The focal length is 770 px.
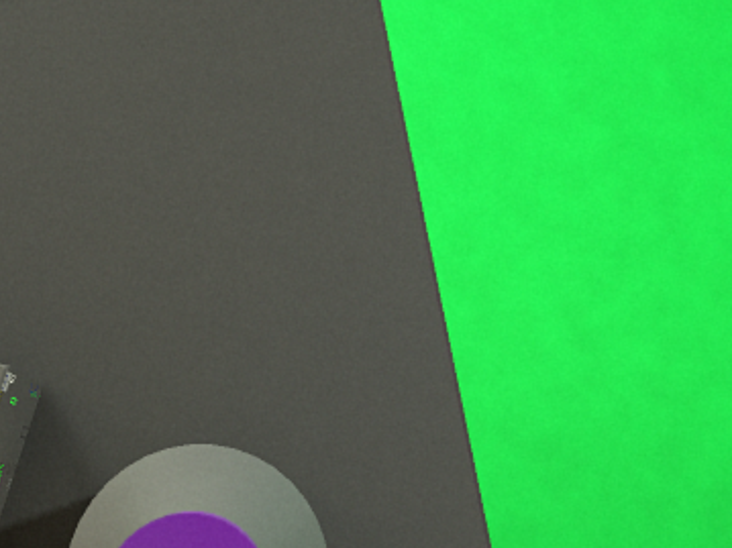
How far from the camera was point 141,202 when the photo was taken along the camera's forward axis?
270 millimetres

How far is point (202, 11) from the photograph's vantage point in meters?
0.295

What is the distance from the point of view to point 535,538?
118.2 centimetres

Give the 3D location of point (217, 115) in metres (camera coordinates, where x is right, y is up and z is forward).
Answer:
(-0.055, 0.059, 0.284)

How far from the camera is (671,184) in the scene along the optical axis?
4.544 ft

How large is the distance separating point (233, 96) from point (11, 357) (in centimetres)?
12.4

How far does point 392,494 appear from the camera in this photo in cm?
25.6

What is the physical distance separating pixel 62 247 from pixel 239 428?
0.089 meters

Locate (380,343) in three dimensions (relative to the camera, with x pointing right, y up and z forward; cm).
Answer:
(0.5, -2.4, 27.0)

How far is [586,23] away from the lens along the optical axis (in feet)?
4.754

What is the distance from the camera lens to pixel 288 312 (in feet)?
0.878

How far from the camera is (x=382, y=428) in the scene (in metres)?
0.261

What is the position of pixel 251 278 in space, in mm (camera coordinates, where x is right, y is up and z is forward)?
(-40, -1, 269)

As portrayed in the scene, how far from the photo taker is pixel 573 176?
4.468 feet
